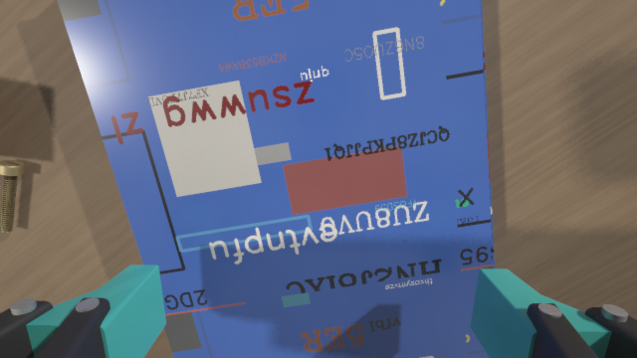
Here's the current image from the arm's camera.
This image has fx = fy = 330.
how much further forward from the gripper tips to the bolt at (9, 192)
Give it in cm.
3 cm
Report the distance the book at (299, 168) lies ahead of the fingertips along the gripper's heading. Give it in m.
0.02 m
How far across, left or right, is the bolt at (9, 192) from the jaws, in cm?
12 cm left
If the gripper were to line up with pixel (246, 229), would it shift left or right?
left
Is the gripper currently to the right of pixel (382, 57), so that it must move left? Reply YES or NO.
NO
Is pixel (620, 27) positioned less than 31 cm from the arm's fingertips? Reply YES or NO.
YES
